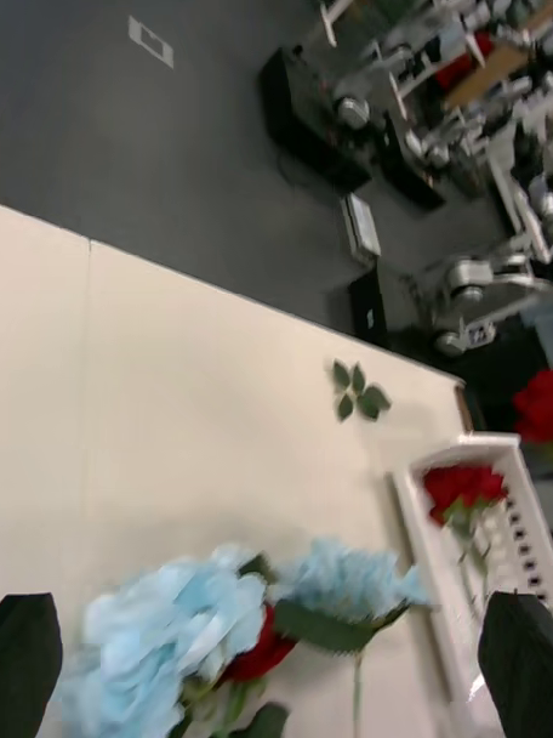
Question: Can you tell me which is farther away, pixel column 267, row 297 or the red flower located at column 463, row 483?
Answer: I think pixel column 267, row 297.

Question: Can you tell me which is farther away, pixel column 61, row 682 or pixel column 17, row 4?
Answer: I think pixel column 17, row 4.

Question: Can you tell me which is farther away, pixel column 254, row 369 or pixel column 16, row 568?
Answer: I think pixel column 254, row 369.

Question: Can you tell me which is farther away, pixel column 182, row 523 or pixel column 422, row 573?
Answer: I think pixel column 422, row 573.

Question: I'd like to know the distance between the red flower located at column 463, row 483 and pixel column 17, row 4.
Answer: Approximately 207.9 centimetres.

